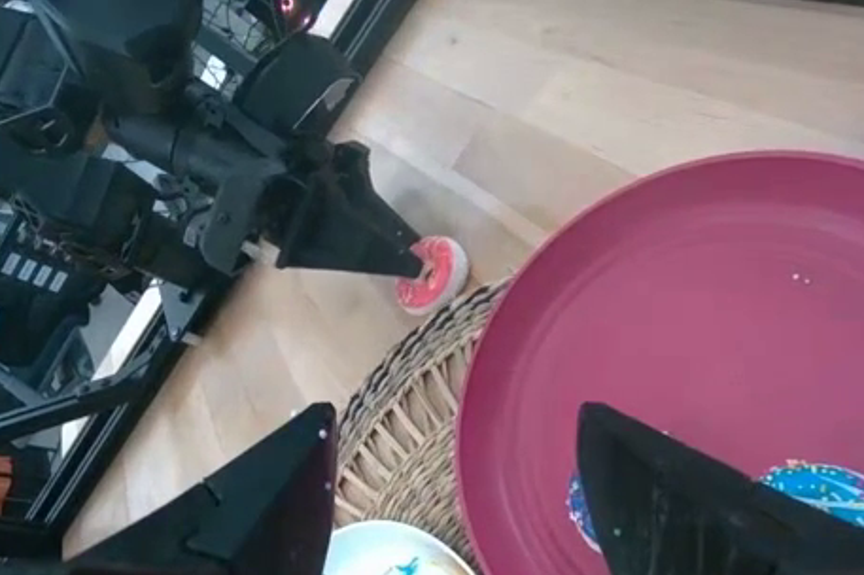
<question>If the end effector travels 0.3 meters straight along where it's pointed, does it stop short of the red plate seen at (713, 314)?
A: No
B: Yes</question>
<answer>A</answer>
<question>Sideways distance, fingertips to the red plate seen at (713, 314)?
A: 0.106 meters to the left
B: 0.106 meters to the right</question>
<answer>B</answer>
